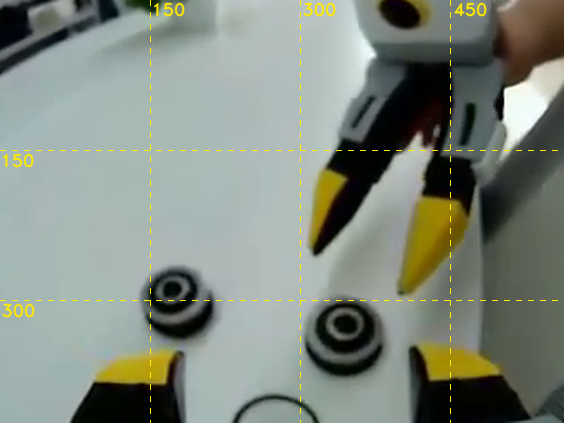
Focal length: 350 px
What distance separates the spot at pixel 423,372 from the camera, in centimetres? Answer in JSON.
{"estimate_cm": 9.0}
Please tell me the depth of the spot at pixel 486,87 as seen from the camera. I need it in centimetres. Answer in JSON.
{"estimate_cm": 15.4}
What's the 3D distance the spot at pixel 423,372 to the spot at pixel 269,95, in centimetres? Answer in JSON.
{"estimate_cm": 39.3}
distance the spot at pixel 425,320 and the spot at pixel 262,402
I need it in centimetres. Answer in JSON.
{"estimate_cm": 10.5}
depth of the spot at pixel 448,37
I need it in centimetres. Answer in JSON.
{"estimate_cm": 15.0}
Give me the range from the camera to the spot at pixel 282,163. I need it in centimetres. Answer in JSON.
{"estimate_cm": 31.8}
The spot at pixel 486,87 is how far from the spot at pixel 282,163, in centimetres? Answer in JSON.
{"estimate_cm": 19.6}
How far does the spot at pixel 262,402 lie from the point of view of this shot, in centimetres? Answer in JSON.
{"estimate_cm": 16.5}
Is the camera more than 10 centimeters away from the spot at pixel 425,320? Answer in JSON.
{"estimate": true}
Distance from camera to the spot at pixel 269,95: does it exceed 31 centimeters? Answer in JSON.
{"estimate": true}
